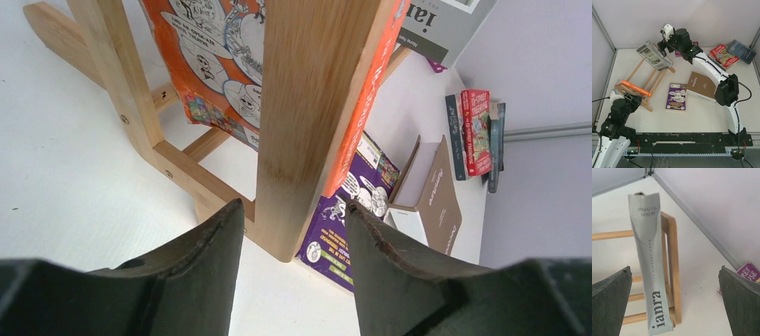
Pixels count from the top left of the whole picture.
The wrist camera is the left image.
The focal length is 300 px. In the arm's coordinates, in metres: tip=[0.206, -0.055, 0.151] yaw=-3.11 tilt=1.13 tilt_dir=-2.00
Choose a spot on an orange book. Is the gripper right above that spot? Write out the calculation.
Orange book: pixel (210, 63)
Where the gripper would land: (294, 205)
Offset right in the image ≈ -0.027 m
Offset up in the image ≈ 0.077 m
Image right, in the arm's axes = (cos(yaw), sin(yaw)) = (cos(-3.11), sin(-3.11)) = (-1.000, -0.032)
Image up, in the arm's axes = (-sin(yaw), cos(yaw)) = (0.032, -1.000)
Move = offset right * image right + offset up * image up = -0.027 * (-1.000, -0.032) + 0.077 * (0.032, -1.000) = (0.029, -0.076) m
Goal = tip + move = (0.206, -0.055) + (0.029, -0.076) = (0.235, -0.131) m
Length of the move = sqrt(0.029^2 + (-0.076)^2) = 0.081 m
Lined up (within 0.02 m)? 0.081 >= 0.02, so no
